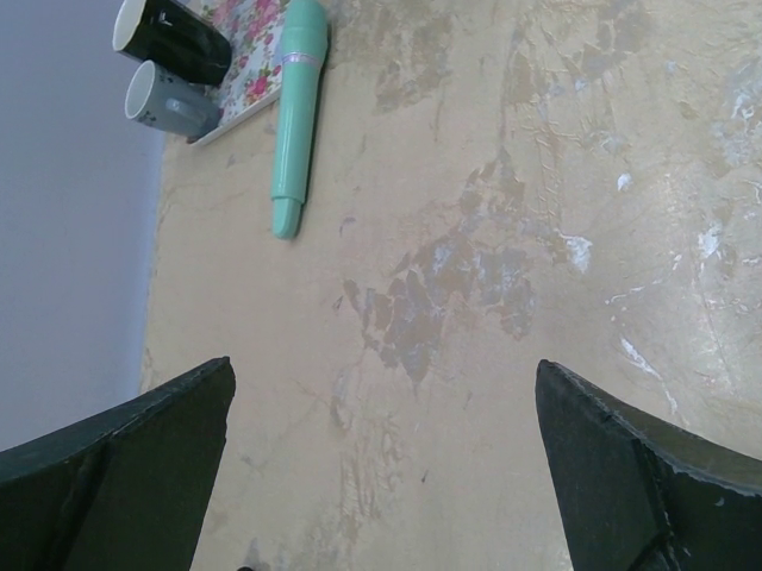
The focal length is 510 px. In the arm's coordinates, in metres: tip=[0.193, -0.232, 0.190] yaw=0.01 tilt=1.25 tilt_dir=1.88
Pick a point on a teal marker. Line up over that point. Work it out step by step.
Teal marker: at (304, 36)
Going straight down, the gripper lands at: (608, 405)
Offset right in the picture ≈ -0.231 m
Offset up in the picture ≈ 0.346 m
Picture right, in the arm's axes = (cos(yaw), sin(yaw)) = (cos(0.01), sin(0.01)) = (1.000, 0.010)
Picture up, in the arm's axes = (-sin(yaw), cos(yaw)) = (-0.010, 1.000)
Move = offset right · picture right + offset up · picture up = -0.231 · (1.000, 0.010) + 0.346 · (-0.010, 1.000) = (-0.234, 0.344) m
New position = tip + move = (0.193, -0.232) + (-0.234, 0.344) = (-0.041, 0.112) m
Length of the move = √((-0.234)² + 0.344²) = 0.416 m
Lined up before the move (within 0.02 m)? 0.416 ≥ 0.02, so no
